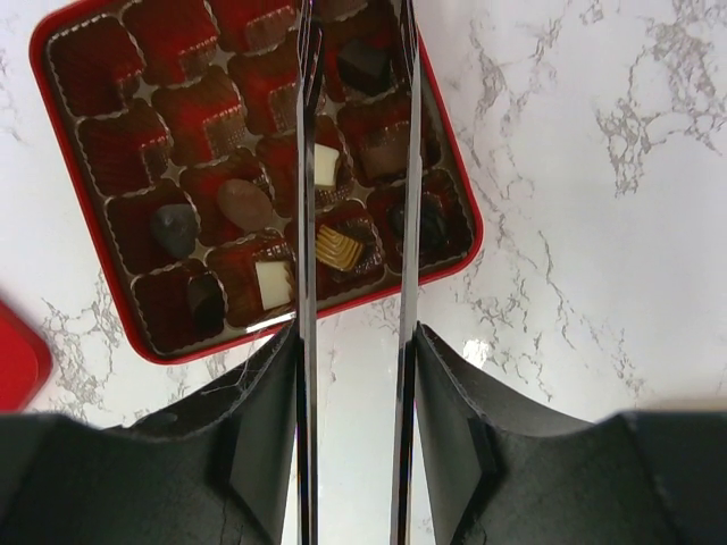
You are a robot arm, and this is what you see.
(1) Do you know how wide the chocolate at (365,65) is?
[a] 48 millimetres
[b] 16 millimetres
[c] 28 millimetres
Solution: [c] 28 millimetres
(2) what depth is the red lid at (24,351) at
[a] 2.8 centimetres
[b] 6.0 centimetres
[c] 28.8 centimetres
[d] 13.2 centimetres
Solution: [c] 28.8 centimetres
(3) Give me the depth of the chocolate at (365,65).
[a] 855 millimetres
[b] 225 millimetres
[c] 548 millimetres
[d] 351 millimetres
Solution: [b] 225 millimetres
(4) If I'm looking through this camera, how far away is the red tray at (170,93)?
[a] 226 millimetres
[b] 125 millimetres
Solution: [a] 226 millimetres
